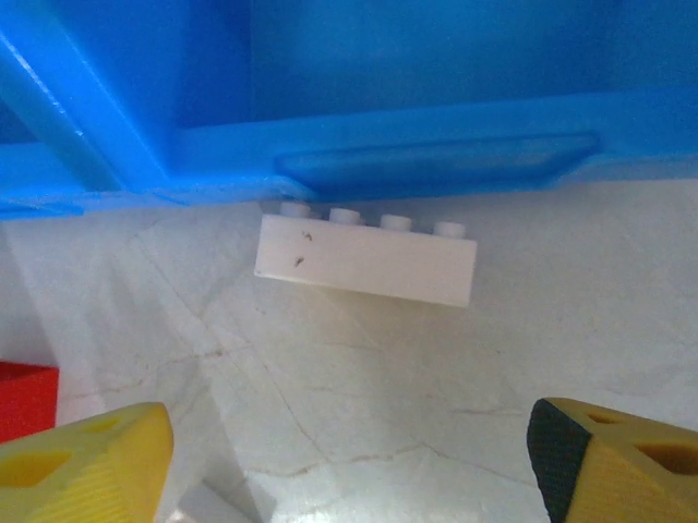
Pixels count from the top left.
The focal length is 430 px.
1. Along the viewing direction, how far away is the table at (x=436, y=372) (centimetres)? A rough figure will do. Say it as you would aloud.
Fifteen centimetres.
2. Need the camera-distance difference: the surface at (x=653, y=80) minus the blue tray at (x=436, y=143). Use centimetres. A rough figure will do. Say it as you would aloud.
Four centimetres.
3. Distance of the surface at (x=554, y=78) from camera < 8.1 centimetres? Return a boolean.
False
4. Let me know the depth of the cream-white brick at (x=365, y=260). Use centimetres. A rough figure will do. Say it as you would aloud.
Thirteen centimetres.
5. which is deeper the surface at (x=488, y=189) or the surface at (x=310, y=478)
The surface at (x=310, y=478).
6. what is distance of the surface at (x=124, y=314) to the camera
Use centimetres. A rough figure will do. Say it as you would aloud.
Seventeen centimetres.
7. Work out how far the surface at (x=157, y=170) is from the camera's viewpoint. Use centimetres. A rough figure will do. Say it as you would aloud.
Eleven centimetres.
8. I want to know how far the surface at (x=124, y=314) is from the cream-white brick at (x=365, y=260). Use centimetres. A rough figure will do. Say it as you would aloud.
Eleven centimetres.
